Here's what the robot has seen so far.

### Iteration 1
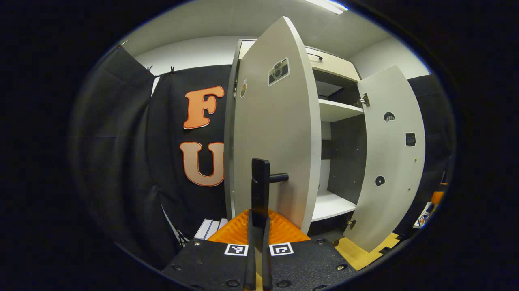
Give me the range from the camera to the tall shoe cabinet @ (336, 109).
~0.397 m

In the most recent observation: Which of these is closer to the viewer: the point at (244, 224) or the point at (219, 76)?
The point at (244, 224)

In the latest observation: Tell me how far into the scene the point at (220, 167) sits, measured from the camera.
~0.754 m


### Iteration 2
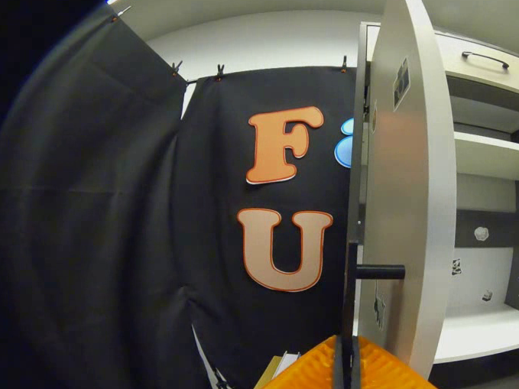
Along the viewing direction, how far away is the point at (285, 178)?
~0.812 m


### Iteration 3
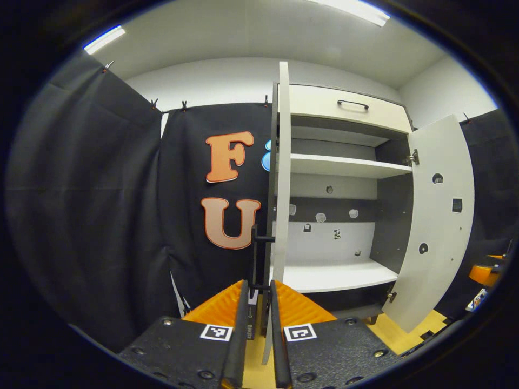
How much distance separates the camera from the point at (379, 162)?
~0.443 m

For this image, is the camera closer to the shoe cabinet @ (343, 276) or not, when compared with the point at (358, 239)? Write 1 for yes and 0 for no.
1

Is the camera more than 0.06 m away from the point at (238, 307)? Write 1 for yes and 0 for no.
1

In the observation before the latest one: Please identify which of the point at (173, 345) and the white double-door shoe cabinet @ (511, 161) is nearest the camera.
The white double-door shoe cabinet @ (511, 161)

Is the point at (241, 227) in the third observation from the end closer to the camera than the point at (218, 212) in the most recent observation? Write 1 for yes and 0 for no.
1

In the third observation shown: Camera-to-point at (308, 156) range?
~0.445 m

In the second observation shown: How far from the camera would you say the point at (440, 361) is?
~0.237 m

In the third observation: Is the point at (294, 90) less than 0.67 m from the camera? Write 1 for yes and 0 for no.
1

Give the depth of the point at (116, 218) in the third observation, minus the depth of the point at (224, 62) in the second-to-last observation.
-0.403 m

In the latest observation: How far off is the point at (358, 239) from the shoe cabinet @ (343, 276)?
~0.258 m

